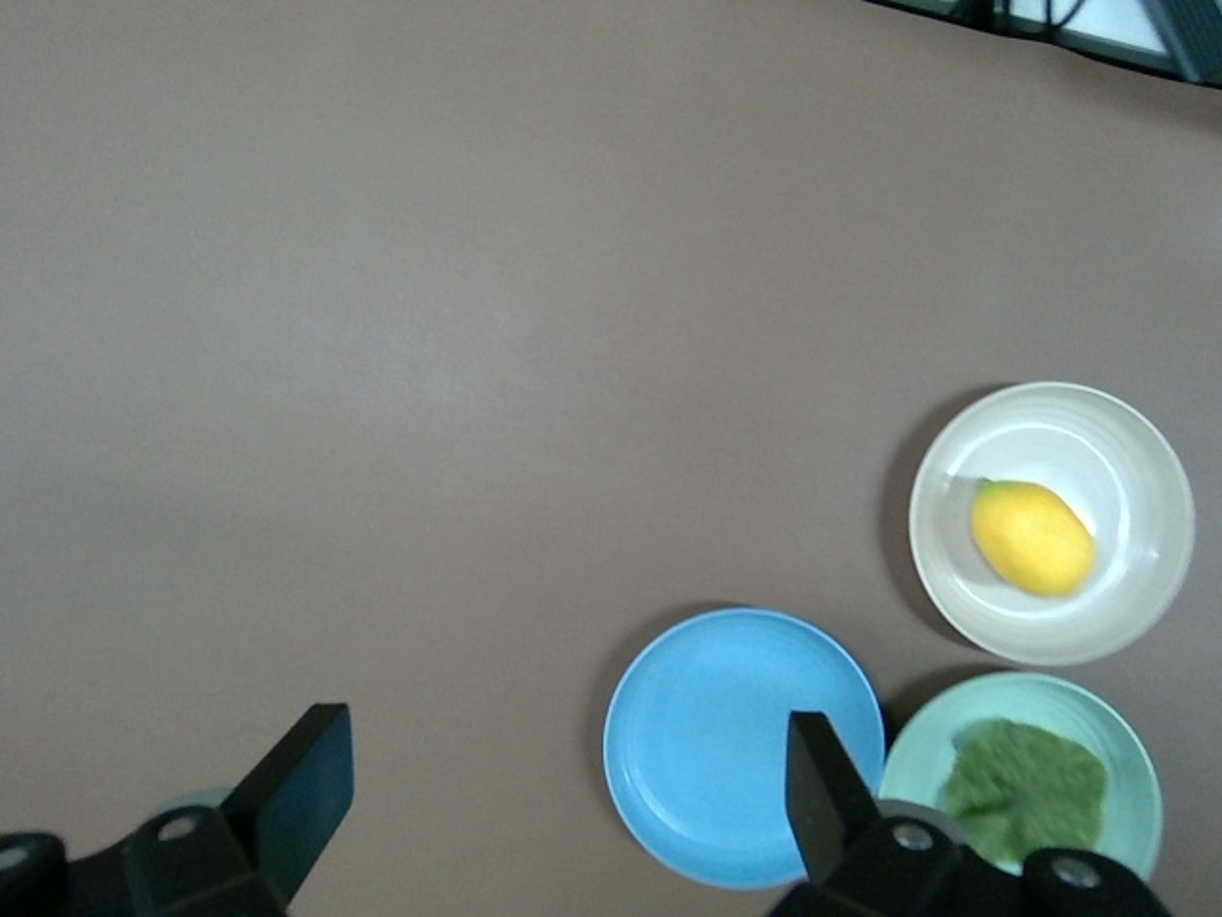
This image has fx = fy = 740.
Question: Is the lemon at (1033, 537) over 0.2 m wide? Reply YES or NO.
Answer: NO.

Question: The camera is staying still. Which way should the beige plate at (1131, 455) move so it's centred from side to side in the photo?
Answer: left

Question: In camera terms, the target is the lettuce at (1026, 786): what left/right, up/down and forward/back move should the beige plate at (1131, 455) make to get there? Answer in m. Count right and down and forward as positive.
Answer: [-0.074, 0.238, 0.003]

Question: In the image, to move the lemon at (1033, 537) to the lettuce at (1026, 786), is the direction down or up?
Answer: down

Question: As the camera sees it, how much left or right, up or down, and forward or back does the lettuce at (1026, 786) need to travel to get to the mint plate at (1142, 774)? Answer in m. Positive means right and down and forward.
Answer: [0.079, -0.011, -0.006]

